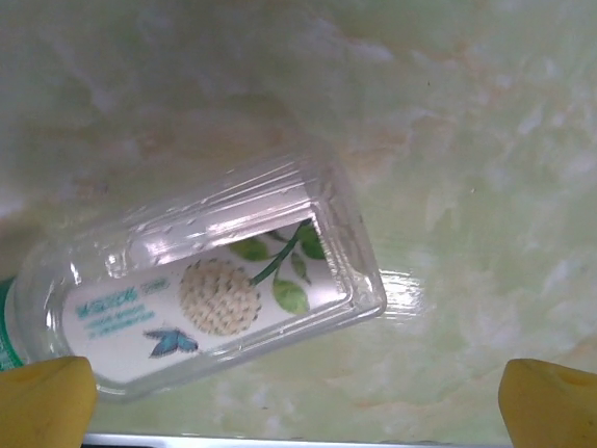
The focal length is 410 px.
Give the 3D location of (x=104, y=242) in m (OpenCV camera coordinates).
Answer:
(-0.078, 0.008, 0.162)

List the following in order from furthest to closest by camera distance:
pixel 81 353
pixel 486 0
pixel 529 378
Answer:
pixel 486 0 > pixel 81 353 > pixel 529 378

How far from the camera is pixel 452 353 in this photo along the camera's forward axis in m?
0.22

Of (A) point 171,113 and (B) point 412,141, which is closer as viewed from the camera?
(A) point 171,113

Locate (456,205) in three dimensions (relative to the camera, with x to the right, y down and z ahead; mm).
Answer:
(73, -9, 191)

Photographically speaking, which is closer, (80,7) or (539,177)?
(80,7)

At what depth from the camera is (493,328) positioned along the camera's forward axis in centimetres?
21.8

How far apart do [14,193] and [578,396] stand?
7.05 inches

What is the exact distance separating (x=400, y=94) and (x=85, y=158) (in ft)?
0.42

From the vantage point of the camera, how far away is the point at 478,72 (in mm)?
175

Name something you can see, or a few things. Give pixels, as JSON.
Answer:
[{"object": "clear plastic bottle", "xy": [208, 289]}]

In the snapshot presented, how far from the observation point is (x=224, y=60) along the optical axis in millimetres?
152

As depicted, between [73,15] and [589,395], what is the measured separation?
0.18 m

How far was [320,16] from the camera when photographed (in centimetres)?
15.5

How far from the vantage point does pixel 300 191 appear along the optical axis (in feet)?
0.57

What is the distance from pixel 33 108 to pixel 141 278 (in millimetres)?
84

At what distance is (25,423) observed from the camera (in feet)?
0.23

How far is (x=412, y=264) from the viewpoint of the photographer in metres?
0.20
